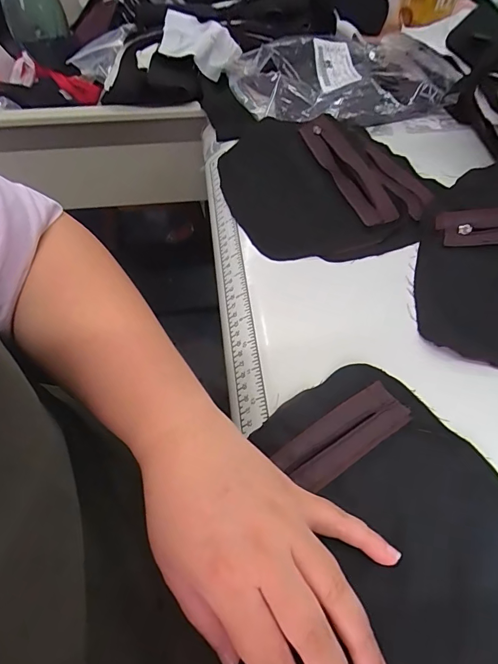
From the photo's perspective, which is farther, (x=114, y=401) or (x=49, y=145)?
(x=49, y=145)

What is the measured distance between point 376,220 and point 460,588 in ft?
0.982

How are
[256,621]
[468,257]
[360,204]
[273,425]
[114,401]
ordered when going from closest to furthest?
[256,621] → [114,401] → [273,425] → [468,257] → [360,204]

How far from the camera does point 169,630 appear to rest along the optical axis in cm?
27.5

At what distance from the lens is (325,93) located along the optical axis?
51.6 cm

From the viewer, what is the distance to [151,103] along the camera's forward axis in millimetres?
512

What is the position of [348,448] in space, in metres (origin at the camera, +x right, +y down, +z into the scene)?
(0.063, 0.073, 0.262)

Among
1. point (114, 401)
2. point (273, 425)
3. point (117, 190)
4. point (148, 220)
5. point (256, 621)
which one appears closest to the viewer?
point (256, 621)

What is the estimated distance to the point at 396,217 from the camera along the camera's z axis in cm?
39.6

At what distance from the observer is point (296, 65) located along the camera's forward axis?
20.32 inches

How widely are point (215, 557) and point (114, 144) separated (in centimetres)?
54.7

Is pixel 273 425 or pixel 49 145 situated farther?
pixel 49 145

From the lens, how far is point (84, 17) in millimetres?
727

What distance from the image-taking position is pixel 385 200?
0.403 metres

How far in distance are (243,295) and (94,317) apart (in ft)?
0.432

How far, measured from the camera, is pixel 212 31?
53.2cm

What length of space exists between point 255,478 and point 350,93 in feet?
1.594

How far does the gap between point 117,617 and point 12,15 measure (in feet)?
2.797

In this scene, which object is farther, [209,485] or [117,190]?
[117,190]

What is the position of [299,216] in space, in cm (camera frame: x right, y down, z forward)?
(5.3, -12.1, 43.4)

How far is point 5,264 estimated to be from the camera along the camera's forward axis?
0.872 feet

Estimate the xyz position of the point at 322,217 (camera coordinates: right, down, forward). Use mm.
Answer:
(73, -114, 414)
